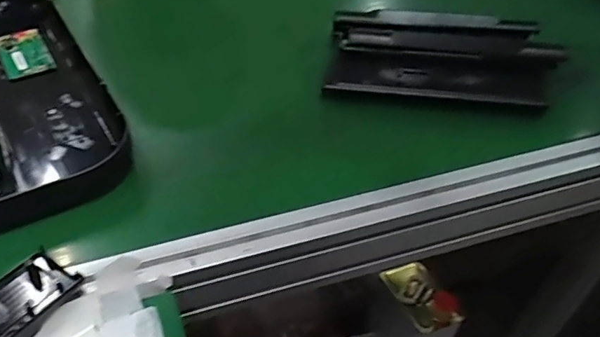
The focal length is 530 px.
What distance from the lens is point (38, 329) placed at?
0.393 metres

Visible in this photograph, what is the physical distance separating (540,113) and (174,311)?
440mm

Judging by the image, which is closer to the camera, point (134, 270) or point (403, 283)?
point (134, 270)

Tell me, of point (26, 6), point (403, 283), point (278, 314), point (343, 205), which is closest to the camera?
point (343, 205)

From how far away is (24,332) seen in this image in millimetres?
390

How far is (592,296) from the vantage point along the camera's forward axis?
4.220 ft

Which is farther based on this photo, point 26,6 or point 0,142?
point 26,6

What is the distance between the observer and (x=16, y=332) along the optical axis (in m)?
0.390

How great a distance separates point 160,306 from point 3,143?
0.948ft

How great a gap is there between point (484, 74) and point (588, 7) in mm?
409

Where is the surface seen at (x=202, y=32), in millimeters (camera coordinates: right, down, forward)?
(-181, -245, 983)

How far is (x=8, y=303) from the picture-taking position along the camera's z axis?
0.409 meters

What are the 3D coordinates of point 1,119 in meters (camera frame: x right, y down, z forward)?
(-0.348, -0.057, 0.588)

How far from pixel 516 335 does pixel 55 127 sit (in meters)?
1.279

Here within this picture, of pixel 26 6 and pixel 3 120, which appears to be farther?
pixel 26 6

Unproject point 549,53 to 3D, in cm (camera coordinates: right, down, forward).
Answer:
(27.6, -12.6, 65.3)

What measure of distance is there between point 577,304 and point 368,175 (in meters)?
0.887

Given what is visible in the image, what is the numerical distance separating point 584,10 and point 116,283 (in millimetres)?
877

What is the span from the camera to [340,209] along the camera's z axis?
530 mm

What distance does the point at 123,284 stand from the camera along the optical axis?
42.5 centimetres

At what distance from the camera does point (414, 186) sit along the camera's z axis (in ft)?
1.779

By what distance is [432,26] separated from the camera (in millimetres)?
689

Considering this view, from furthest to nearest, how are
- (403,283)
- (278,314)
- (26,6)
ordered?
(403,283) → (278,314) → (26,6)
